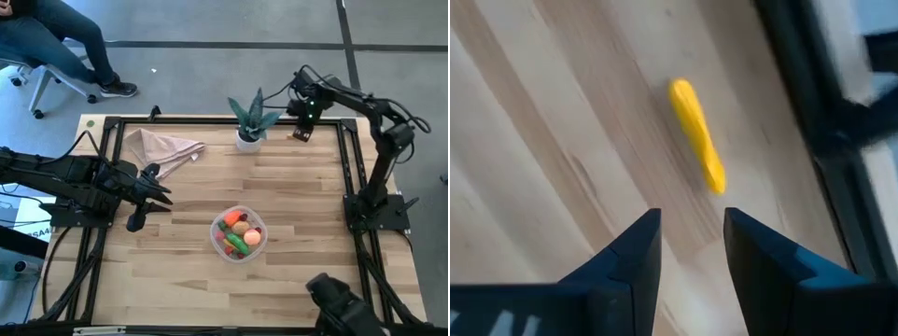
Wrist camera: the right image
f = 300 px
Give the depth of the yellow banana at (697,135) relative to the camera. That's 16.7 cm.
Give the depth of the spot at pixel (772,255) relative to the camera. That's 7.0 cm.
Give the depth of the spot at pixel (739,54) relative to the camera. That's 16.5 cm.
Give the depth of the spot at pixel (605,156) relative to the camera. That's 18.1 cm.
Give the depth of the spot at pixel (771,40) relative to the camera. That's 15.8 cm.
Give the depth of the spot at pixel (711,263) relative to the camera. That's 20.8 cm.
